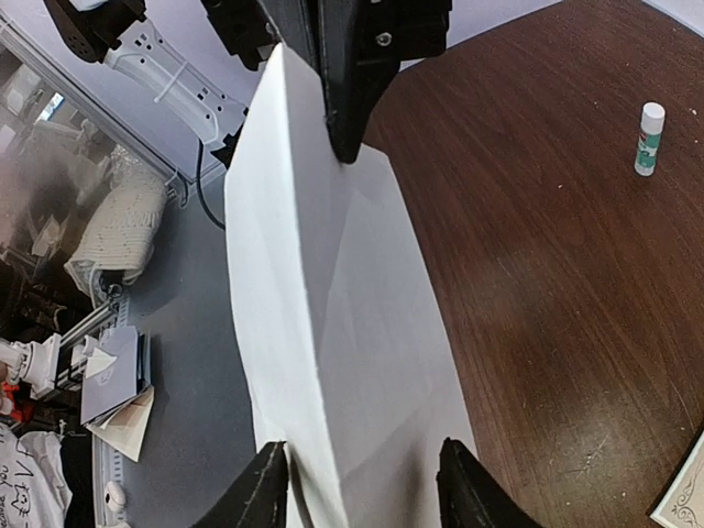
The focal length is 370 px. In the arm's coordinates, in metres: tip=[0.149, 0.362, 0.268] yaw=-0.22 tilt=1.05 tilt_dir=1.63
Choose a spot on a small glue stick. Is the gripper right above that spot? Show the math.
Small glue stick: pixel (653, 112)
Spot straight below the gripper: (363, 461)
Gap right in the image ~ 0.238 m
Gap up in the image ~ 0.252 m
Image right, in the arm's axes = (cos(yaw), sin(yaw)) = (cos(-0.22), sin(-0.22)) = (0.976, -0.218)
Image up, in the arm's axes = (-sin(yaw), cos(yaw)) = (0.218, 0.976)
Move = gap right * image right + gap up * image up = 0.238 * (0.976, -0.218) + 0.252 * (0.218, 0.976) = (0.287, 0.194) m
New position = tip + move = (0.149, 0.362) + (0.287, 0.194) = (0.436, 0.556) m
Distance to move = sqrt(0.287**2 + 0.194**2) = 0.346 m
Lined up (within 0.02 m)? 0.346 >= 0.02, so no
